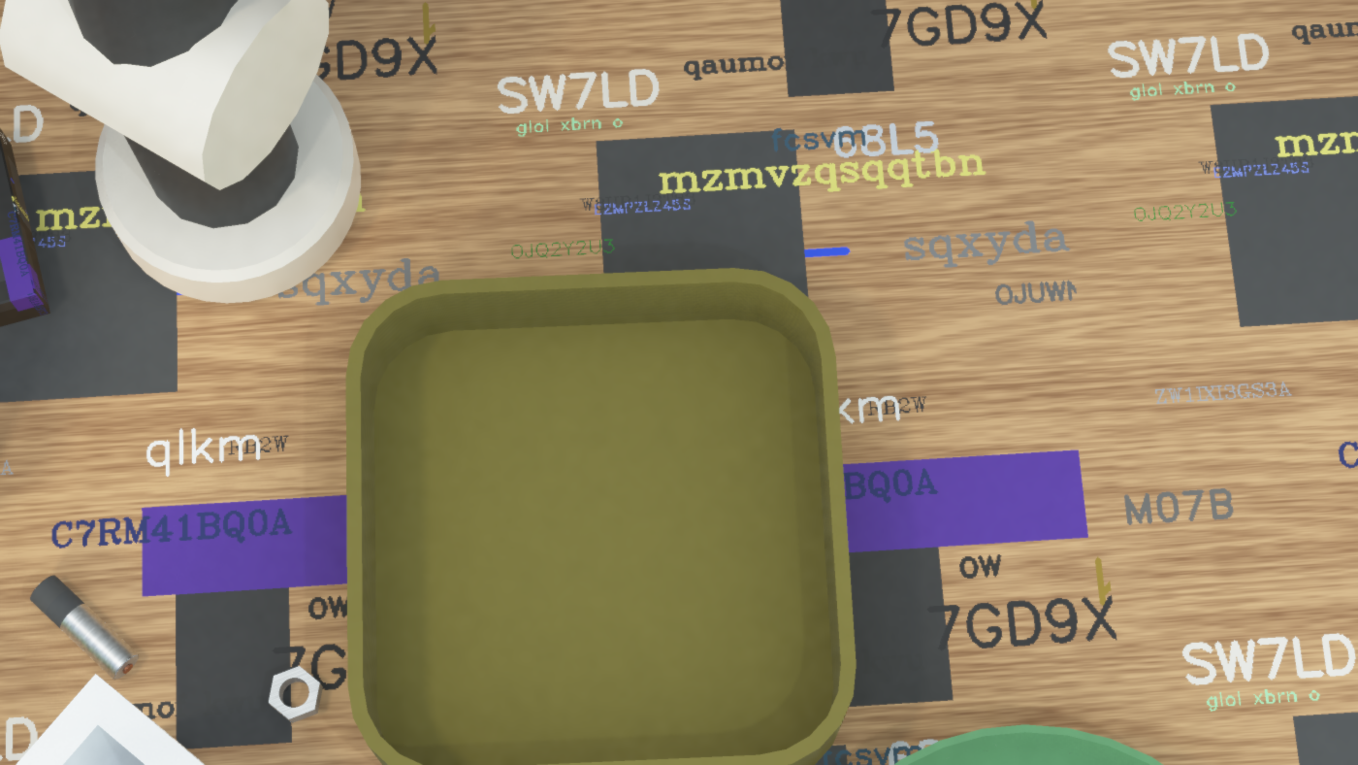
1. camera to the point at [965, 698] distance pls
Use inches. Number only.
41.1
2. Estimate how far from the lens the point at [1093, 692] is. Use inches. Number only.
41.2
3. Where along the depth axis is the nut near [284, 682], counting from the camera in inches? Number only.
40.9
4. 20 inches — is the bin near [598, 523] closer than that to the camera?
no
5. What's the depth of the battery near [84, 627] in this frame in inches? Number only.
40.9
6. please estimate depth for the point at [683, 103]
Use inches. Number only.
44.2
